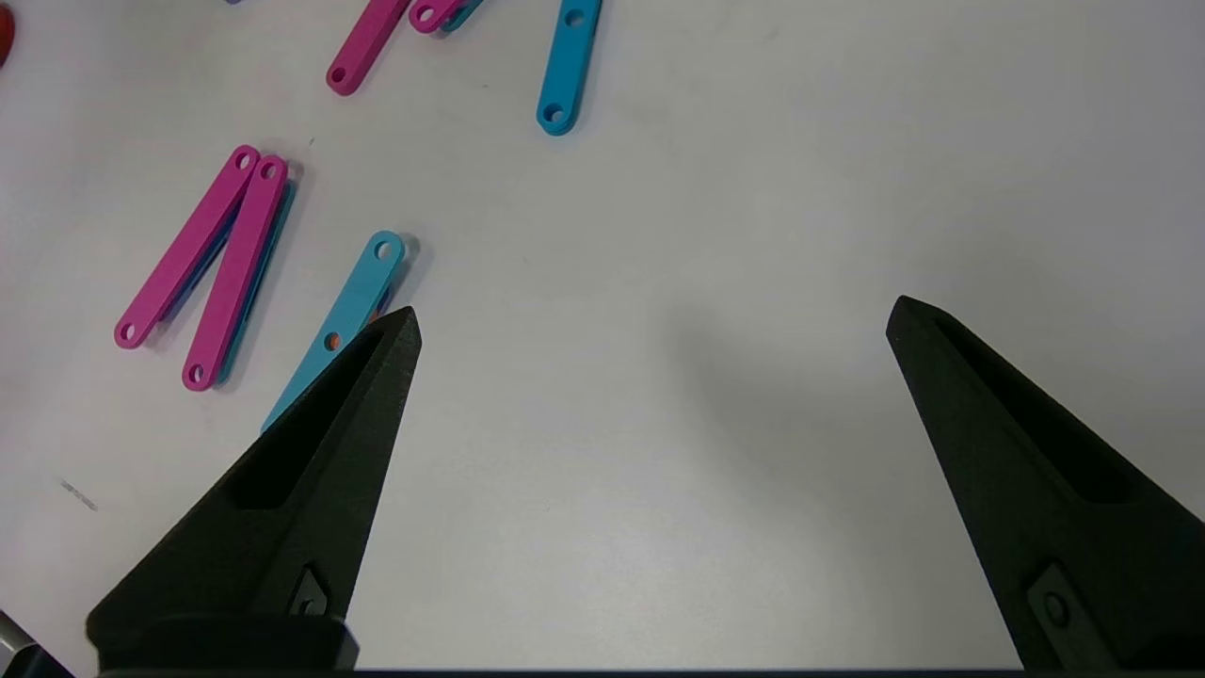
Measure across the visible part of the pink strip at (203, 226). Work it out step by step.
Real size ~ 12.8 cm
Opposite edges: (122, 347), (255, 150)
Size in pixels = sqrt((255 - 122)**2 + (347 - 150)**2) = 238 px
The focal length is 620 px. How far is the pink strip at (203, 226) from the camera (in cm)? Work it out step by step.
Distance = focal length * real size / size in pixels = 620 * 12.8 / 238 = 33.3 cm
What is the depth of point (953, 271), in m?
0.23
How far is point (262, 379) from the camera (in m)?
0.31
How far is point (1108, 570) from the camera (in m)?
0.07
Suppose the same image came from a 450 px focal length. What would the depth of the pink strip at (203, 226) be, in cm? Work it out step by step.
Distance = focal length * real size / size in pixels = 450 * 12.8 / 238 = 24.2 cm
